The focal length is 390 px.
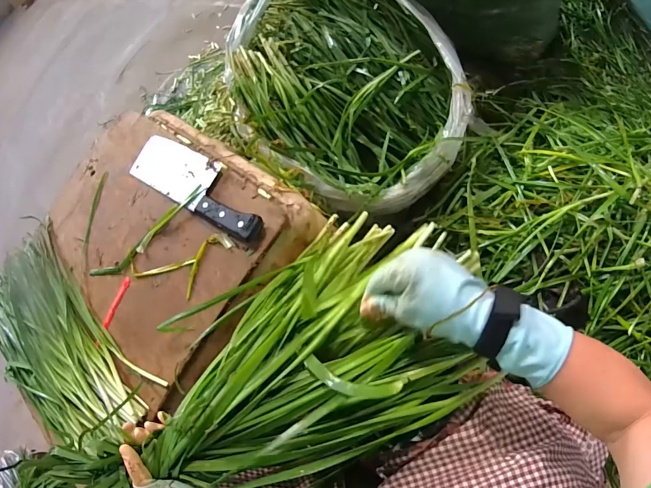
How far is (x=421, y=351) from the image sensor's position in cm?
36.0

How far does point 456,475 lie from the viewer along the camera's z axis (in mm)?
336

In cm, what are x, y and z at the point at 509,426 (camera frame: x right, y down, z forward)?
(19.9, 19.7, 35.6)

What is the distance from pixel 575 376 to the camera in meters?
0.253

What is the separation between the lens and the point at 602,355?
249 millimetres

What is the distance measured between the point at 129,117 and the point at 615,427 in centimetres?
78.6

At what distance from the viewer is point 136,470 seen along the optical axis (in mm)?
300

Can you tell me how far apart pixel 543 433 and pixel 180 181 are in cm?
55.6

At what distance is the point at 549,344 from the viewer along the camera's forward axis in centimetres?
26.7

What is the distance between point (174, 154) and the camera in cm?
52.6

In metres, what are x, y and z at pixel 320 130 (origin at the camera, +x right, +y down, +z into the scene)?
(-0.013, -0.203, 0.675)

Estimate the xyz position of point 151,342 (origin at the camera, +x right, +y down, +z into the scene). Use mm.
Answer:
(-224, 116, 447)

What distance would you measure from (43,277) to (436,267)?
60.1cm

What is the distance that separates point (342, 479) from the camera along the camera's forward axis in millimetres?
445

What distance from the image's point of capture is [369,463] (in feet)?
1.395

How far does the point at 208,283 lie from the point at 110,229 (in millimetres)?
217
